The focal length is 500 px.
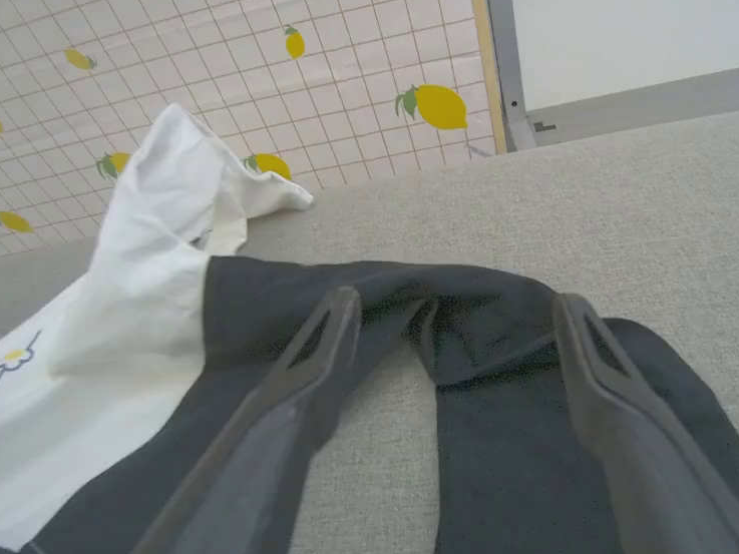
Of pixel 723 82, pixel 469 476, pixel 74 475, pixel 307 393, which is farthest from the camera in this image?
pixel 723 82

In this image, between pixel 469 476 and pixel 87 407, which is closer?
pixel 469 476

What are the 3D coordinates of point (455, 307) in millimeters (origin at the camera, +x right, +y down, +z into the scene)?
(42, 15, 238)

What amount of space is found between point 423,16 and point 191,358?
0.669 metres

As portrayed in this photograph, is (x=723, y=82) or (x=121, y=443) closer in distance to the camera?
(x=121, y=443)

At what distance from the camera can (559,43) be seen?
89.2 cm

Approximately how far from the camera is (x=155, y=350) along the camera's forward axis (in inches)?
10.44

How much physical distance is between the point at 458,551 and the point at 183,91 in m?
0.892

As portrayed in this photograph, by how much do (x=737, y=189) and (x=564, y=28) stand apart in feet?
2.500

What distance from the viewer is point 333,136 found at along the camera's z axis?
902 millimetres

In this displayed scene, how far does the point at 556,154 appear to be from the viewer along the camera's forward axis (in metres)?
0.351

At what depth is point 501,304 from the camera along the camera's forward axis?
228mm

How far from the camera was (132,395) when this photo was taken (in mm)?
268

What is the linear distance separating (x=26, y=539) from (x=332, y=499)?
5.35 inches

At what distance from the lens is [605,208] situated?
0.277 m

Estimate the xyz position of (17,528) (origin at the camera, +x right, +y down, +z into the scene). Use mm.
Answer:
(-150, 108, 233)

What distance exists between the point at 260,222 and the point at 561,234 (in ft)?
0.750

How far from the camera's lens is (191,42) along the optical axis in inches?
32.36

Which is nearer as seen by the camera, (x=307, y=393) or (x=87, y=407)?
(x=307, y=393)

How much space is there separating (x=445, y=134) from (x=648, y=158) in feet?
1.940

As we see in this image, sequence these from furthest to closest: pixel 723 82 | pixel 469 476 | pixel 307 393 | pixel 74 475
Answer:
pixel 723 82, pixel 74 475, pixel 469 476, pixel 307 393

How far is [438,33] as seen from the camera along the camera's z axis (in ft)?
2.473

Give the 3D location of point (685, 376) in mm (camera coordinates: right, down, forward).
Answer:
(122, 39, 178)
